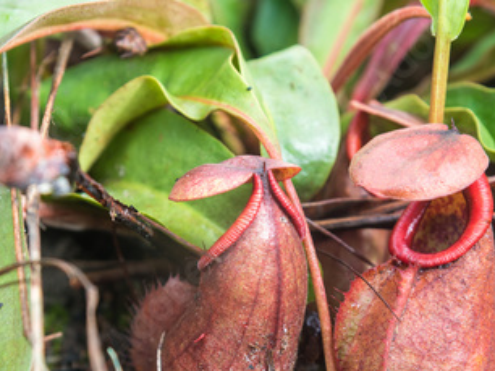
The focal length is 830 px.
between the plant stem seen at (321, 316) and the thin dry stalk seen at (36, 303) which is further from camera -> the plant stem
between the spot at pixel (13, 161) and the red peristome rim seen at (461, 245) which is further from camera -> the red peristome rim seen at (461, 245)
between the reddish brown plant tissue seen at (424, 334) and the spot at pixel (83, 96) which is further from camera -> the spot at pixel (83, 96)
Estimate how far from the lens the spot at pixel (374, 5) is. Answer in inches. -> 14.6 in
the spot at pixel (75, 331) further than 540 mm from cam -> no
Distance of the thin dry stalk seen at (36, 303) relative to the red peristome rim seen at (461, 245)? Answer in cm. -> 12.6 cm
